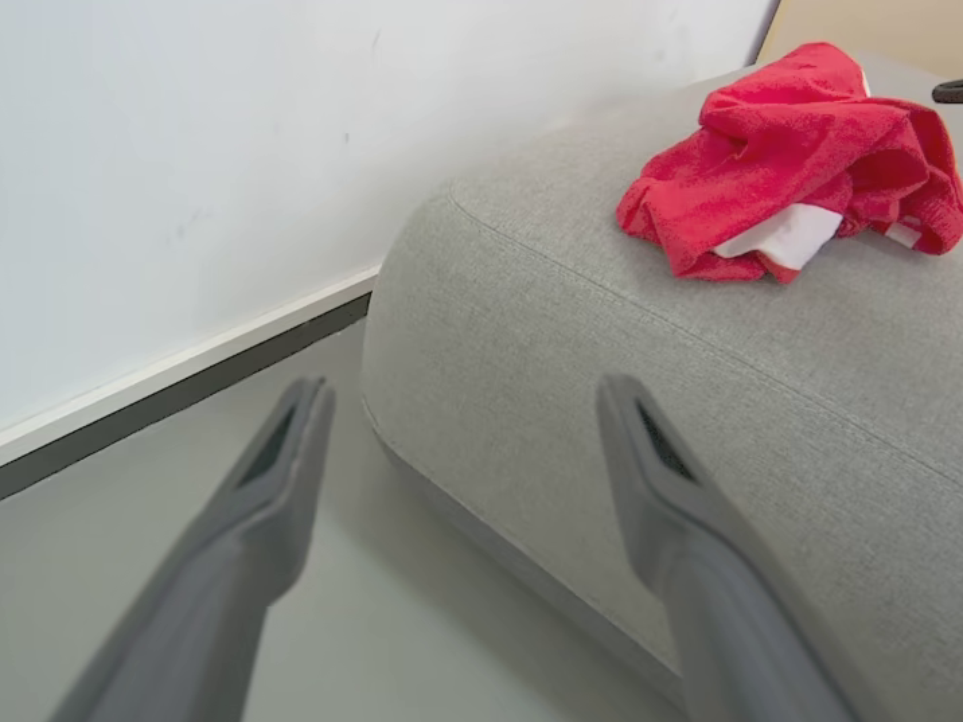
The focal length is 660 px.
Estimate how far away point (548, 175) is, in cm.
48.4
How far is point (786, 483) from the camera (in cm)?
35.3
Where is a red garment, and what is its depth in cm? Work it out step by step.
Position in the image: (802, 143)
Opposite edges: (626, 194), (947, 135)
Size in the image = √((947 − 626)² + (194 − 135)²) = 326 px
True size ≈ 19.2 cm
Distance = focal length × true size / size in the image = 660 × 19.2 / 326 = 38.9 cm
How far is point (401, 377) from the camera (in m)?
0.524
